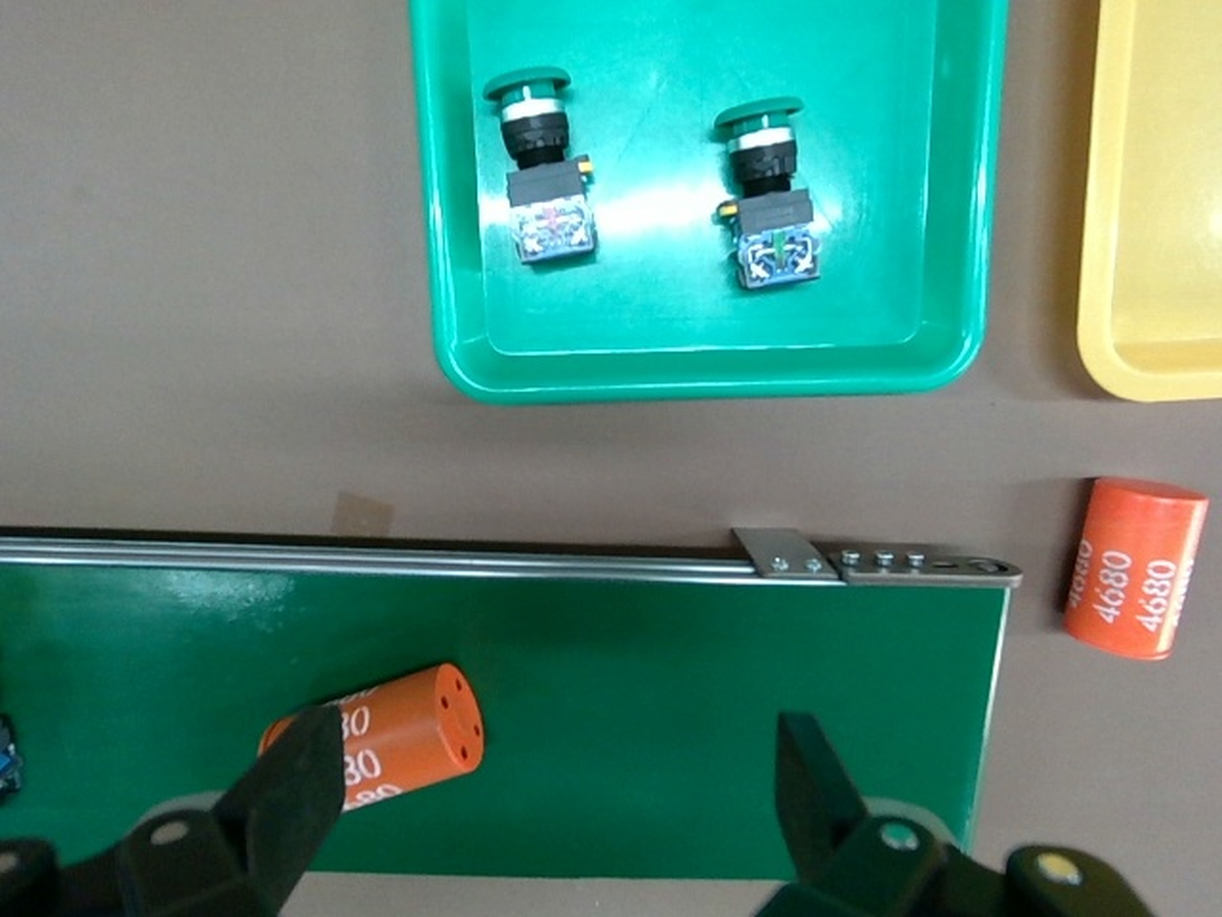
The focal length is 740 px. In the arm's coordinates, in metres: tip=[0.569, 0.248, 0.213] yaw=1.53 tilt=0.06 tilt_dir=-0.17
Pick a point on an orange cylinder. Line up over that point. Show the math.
Orange cylinder: at (1142, 526)
Going straight down, the gripper lands at: (593, 504)
Gap right in the picture ≈ 0.259 m
Gap up in the picture ≈ -0.007 m
Picture right, in the arm's axes = (cos(yaw), sin(yaw)) = (cos(1.53), sin(1.53)) = (0.041, 0.999)
Picture up, in the arm's axes = (-sin(yaw), cos(yaw)) = (-0.999, 0.041)
Move = gap right × picture right + gap up × picture up = 0.259 × (0.041, 0.999) + (-0.007) × (-0.999, 0.041) = (0.018, 0.258) m
New position = tip + move = (0.569, 0.248) + (0.018, 0.258) = (0.587, 0.506) m
Distance to move = √(0.018² + 0.258²) = 0.259 m
Lined up before moving (within 0.02 m)? 0.259 ≥ 0.02, so no
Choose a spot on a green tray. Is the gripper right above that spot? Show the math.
Green tray: at (898, 77)
Going straight down, the gripper lands at: (593, 504)
Gap right in the picture ≈ 0.144 m
Gap up in the picture ≈ 0.200 m
Picture right, in the arm's axes = (cos(yaw), sin(yaw)) = (cos(1.53), sin(1.53)) = (0.041, 0.999)
Picture up, in the arm's axes = (-sin(yaw), cos(yaw)) = (-0.999, 0.041)
Move = gap right × picture right + gap up × picture up = 0.144 × (0.041, 0.999) + 0.200 × (-0.999, 0.041) = (-0.194, 0.152) m
New position = tip + move = (0.569, 0.248) + (-0.194, 0.152) = (0.375, 0.400) m
Distance to move = √((-0.194)² + 0.152²) = 0.246 m
Lined up (within 0.02 m)? 0.246 ≥ 0.02, so no
